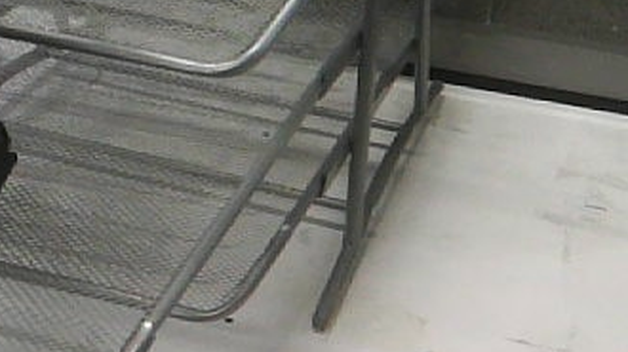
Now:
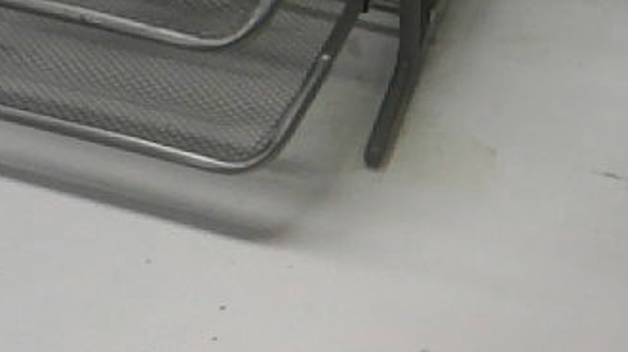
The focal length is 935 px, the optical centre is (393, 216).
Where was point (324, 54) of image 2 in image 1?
[284, 225]
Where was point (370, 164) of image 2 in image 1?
[317, 327]
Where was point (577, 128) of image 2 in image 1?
[493, 306]
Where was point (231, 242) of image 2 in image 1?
out of view
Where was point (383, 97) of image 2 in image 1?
[329, 276]
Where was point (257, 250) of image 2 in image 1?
out of view
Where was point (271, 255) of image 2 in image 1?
out of view
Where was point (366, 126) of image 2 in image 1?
[313, 299]
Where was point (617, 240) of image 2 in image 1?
out of view
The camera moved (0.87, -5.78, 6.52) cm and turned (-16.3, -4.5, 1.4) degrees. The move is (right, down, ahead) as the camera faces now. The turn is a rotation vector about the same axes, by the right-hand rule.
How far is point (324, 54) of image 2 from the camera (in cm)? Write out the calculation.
Match in image 1: (284, 225)
Lens distortion: small
Without the rotation = (284, 225) rotated by (16.3, 4.5, -1.4) degrees = (353, -45)
Shift in y = -45 - 54 = -99 px
Pixels from centre = -45 - 216 = -261 px
Depth = (focal length × move down - pixels from centre × move ahead) / shift = (935 × (-5.78) - (-261) × 6.52) / (-99) = (-5404.3 - (-1701.72)) / (-99) = -3702.58 / (-99) = 37.4 cm
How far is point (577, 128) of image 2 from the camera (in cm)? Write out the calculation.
Match in image 1: (493, 306)
Lens distortion: small
Without the rotation = (493, 306) rotated by (16.3, 4.5, -1.4) degrees = (569, 33)
Shift in y = 33 - 128 = -95 px
Pixels from centre = 33 - 216 = -183 px
Depth = (focal length × move down - pixels from centre × move ahead) / shift = (935 × (-5.78) - (-183) × 6.52) / (-95) = (-5404.3 - (-1193.16)) / (-95) = -4211.14 / (-95) = 44.3 cm
